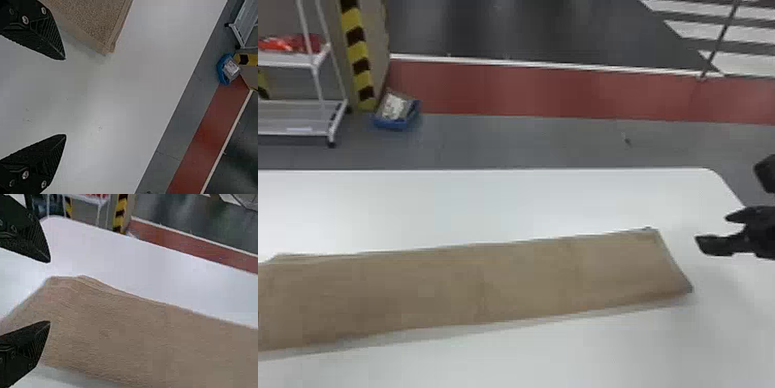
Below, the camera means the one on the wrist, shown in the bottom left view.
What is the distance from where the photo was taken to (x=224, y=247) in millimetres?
2846

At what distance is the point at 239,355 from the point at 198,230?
117.32 inches

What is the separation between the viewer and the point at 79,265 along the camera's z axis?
14.91 inches

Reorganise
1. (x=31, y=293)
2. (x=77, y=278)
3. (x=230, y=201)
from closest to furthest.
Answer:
(x=31, y=293)
(x=77, y=278)
(x=230, y=201)

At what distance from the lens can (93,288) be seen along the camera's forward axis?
1.124ft

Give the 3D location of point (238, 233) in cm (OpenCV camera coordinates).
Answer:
(199.2, -104.4, 345.2)

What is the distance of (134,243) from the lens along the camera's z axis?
510mm

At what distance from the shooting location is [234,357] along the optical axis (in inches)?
12.70

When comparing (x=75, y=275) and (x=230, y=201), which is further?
(x=230, y=201)

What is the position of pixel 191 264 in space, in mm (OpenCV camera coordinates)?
(175, -76, 526)

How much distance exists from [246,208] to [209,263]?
596.1 centimetres

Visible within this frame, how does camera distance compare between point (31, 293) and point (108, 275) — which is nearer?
point (31, 293)

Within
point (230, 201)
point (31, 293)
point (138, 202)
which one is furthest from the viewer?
point (230, 201)

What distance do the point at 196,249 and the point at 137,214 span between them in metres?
0.991

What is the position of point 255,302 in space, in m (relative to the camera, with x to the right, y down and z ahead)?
(0.320, 0.030, 0.483)

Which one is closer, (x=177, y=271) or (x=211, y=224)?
(x=177, y=271)

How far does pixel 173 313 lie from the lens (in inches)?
14.11

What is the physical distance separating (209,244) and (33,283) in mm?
2877

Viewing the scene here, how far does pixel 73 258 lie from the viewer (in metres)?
0.389

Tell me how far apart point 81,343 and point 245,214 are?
5.690 meters

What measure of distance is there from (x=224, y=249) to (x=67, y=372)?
10.025ft

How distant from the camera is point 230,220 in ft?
12.911

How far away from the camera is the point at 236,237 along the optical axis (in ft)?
10.771
